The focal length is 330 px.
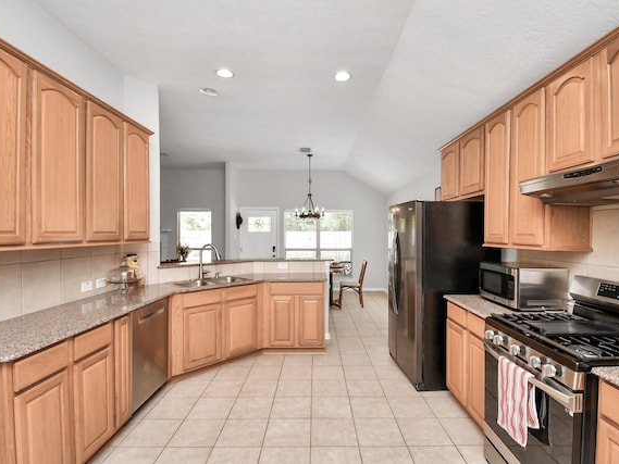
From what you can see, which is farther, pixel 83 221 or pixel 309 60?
pixel 309 60

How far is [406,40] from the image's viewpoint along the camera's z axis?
8.13ft

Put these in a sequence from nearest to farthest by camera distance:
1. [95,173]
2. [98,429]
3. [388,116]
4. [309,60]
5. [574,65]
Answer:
[574,65] → [98,429] → [95,173] → [309,60] → [388,116]

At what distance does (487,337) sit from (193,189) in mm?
7027

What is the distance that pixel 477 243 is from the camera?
9.44 ft

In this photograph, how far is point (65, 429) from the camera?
1.77 meters

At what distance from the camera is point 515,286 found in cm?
219

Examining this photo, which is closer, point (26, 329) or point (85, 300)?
point (26, 329)

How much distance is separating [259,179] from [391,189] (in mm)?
3107

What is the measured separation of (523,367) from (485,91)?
6.82 ft

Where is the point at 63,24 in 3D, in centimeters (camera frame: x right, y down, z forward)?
(-184, -156, 251)

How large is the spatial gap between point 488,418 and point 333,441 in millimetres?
1016

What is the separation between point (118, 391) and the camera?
2.26 m

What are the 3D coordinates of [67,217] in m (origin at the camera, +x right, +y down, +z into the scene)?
(-1.55, -0.09, 2.15)

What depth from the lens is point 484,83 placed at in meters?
2.48

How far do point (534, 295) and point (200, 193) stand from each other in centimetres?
696

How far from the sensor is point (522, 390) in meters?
1.60

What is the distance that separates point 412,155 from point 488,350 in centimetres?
332

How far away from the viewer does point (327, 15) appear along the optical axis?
2272 millimetres

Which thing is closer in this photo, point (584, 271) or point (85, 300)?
point (584, 271)

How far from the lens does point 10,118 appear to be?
1.73 meters

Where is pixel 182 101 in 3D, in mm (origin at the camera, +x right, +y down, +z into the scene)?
(-1476, -1520, 3850)

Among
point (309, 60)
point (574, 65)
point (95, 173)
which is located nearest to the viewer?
point (574, 65)
